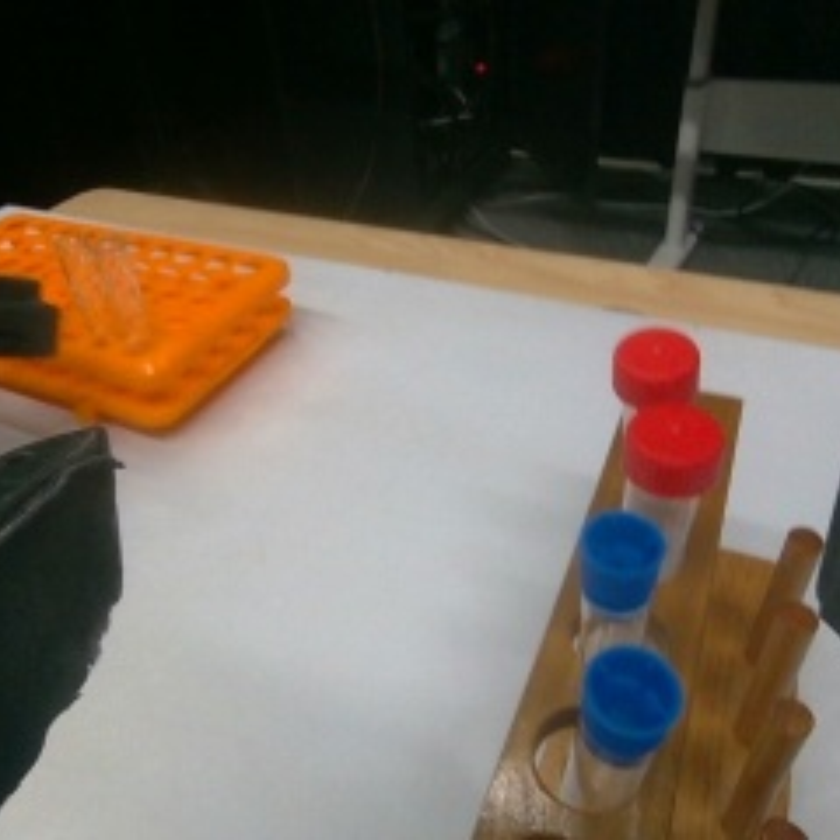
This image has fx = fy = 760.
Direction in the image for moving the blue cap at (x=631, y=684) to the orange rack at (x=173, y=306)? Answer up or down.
Up

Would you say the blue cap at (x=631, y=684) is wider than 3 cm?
No

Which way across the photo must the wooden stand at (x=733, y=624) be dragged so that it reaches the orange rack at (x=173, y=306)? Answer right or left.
Left

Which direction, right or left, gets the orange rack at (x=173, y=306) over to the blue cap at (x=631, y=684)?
Right

